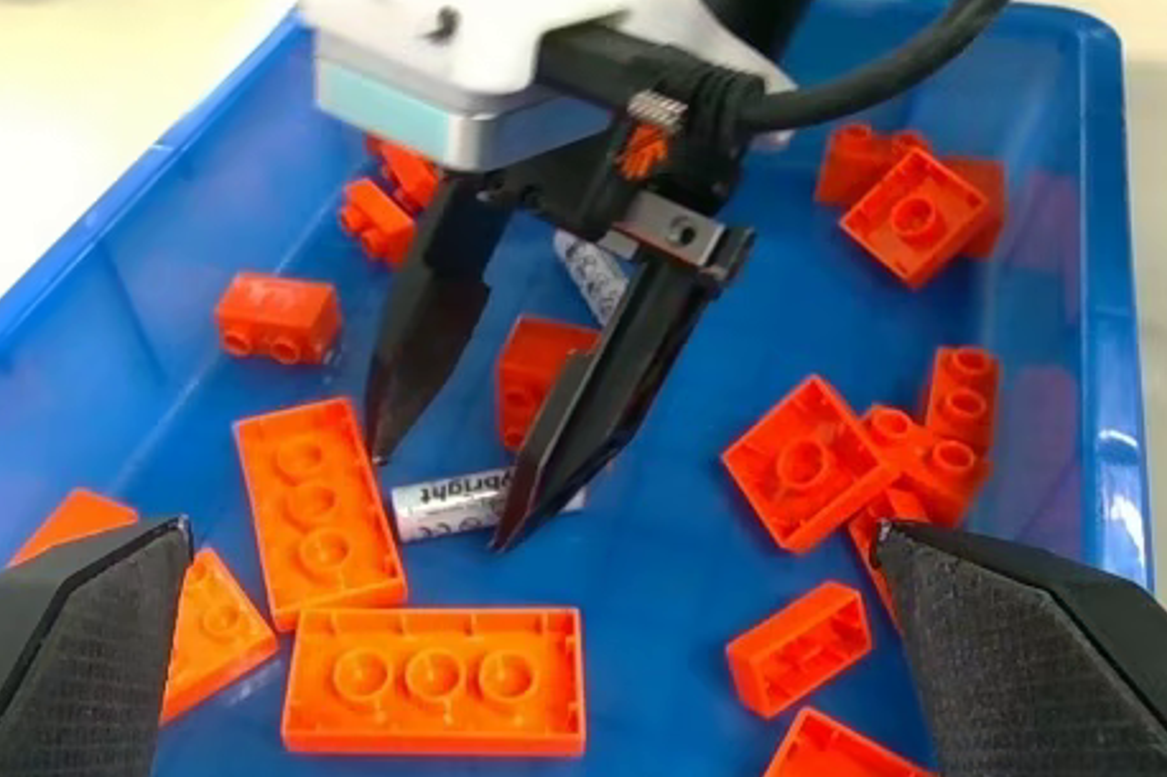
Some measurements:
Taking its longest dimension, the smaller orange brick seen at (x=819, y=633) measures about three centimetres.
